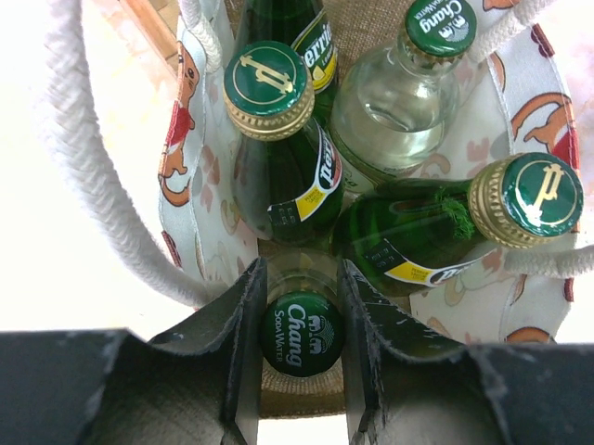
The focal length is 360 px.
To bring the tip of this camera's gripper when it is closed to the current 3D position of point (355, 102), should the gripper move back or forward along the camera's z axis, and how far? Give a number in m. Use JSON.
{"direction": "forward", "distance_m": 0.030}

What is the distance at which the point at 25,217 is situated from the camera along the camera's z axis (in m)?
0.288

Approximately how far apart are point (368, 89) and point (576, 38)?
27.8 cm

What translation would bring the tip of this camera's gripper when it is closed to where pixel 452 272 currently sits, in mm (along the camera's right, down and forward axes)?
(65, 2, 9)

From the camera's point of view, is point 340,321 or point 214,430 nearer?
point 214,430

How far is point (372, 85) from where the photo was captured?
0.553 feet

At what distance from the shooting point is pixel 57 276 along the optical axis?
0.280 metres

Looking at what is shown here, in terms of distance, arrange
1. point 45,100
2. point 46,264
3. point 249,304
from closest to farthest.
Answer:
point 45,100 < point 249,304 < point 46,264

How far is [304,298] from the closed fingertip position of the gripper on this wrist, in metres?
0.039

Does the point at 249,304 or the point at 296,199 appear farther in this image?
the point at 296,199

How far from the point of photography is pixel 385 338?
2.84 inches

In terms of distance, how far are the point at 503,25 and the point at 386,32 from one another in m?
0.082

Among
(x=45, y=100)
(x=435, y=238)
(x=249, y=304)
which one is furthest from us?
(x=435, y=238)

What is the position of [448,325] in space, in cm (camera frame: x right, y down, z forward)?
(8.3, 5.8, 20.3)

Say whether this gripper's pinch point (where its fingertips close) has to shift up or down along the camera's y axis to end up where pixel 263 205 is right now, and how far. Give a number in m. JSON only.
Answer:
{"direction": "up", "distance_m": 0.027}

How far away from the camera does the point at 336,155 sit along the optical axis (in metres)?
0.179

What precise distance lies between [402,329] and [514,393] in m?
0.049

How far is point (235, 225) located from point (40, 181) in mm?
198

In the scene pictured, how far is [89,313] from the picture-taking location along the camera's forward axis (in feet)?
0.904

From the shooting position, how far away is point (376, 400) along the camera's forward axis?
66 millimetres

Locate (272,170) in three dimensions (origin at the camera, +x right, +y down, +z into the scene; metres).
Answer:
(-0.012, -0.022, 0.150)

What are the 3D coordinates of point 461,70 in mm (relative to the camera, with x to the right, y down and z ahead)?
(86, -82, 194)

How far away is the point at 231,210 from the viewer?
0.203m

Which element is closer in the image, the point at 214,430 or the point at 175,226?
the point at 214,430

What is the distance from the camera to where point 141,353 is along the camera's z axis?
0.040 meters

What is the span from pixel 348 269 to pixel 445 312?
108 millimetres
